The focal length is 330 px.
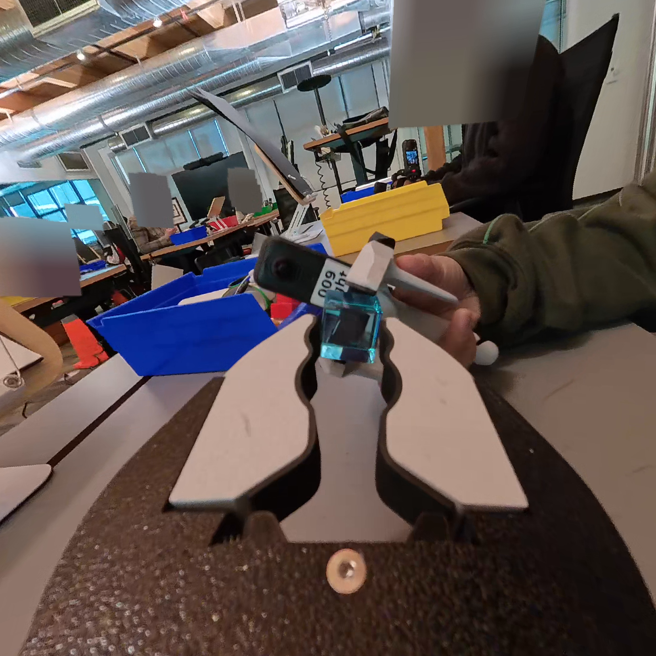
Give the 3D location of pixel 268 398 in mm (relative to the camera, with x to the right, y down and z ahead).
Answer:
(-15, 19, 86)

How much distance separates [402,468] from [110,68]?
740.5cm

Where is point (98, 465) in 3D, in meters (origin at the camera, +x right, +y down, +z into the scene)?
(-0.224, 0.137, 0.327)

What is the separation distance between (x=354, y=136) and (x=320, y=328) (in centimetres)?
295.6

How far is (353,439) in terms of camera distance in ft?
0.828

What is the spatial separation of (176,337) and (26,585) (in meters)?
0.260

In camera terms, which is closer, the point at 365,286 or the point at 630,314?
the point at 365,286

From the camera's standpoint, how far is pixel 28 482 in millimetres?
330

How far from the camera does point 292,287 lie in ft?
0.909

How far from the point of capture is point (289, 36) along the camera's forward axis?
4.966 meters

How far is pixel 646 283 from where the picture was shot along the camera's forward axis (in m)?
0.271

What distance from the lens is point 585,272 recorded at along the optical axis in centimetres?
28.4

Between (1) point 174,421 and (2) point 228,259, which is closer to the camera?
(1) point 174,421

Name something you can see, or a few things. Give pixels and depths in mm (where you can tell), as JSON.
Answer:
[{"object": "grey table", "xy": [590, 422], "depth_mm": 199}, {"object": "blue bin", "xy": [184, 329], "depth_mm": 413}, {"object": "clear blue cube", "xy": [349, 329]}, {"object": "yellow bin", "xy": [385, 216], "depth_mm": 764}]

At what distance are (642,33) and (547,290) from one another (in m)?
4.212

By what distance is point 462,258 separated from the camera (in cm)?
27.7

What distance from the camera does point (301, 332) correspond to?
114 mm

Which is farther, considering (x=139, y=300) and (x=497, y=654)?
(x=139, y=300)
